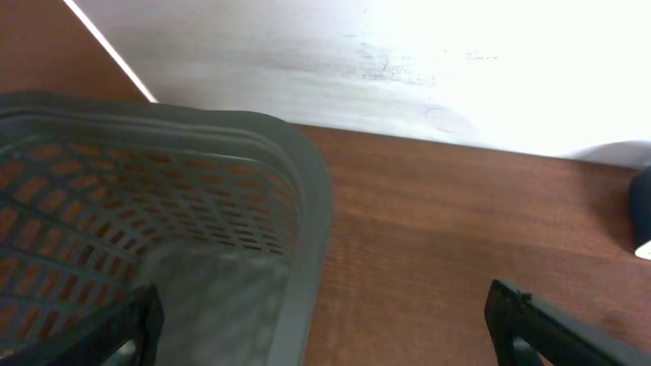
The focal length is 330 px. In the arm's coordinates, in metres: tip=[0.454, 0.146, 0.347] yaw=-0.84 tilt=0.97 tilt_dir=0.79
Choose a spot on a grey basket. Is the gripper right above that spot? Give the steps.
Grey basket: at (168, 196)
Spot straight below the gripper: (348, 352)
Gap right in the picture ≈ -0.174 m
Gap up in the picture ≈ 0.132 m
Picture right, in the arm's axes = (cos(yaw), sin(yaw)) = (cos(-0.84), sin(-0.84)) = (0.667, -0.745)
Picture up, in the arm's axes = (-sin(yaw), cos(yaw)) = (0.745, 0.667)
Move = gap right × picture right + gap up × picture up = -0.174 × (0.667, -0.745) + 0.132 × (0.745, 0.667) = (-0.018, 0.218) m
Target = tip + move = (0.454, 0.146) + (-0.018, 0.218) = (0.436, 0.364) m
Distance to move = √((-0.018)² + 0.218²) = 0.219 m
Lined up (within 0.02 m)? 0.219 ≥ 0.02, so no
